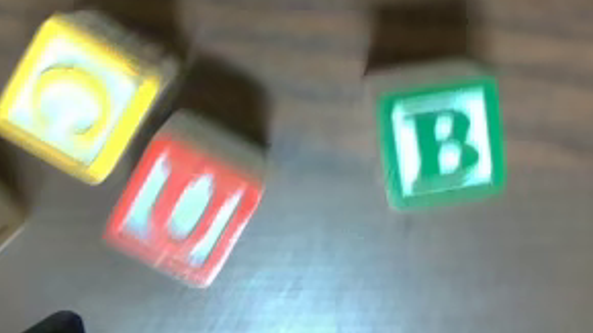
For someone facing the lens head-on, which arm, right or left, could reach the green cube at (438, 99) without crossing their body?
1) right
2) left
2) left

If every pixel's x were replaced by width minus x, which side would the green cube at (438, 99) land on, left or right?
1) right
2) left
2) left

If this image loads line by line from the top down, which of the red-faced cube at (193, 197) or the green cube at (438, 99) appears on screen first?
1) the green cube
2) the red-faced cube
1) the green cube

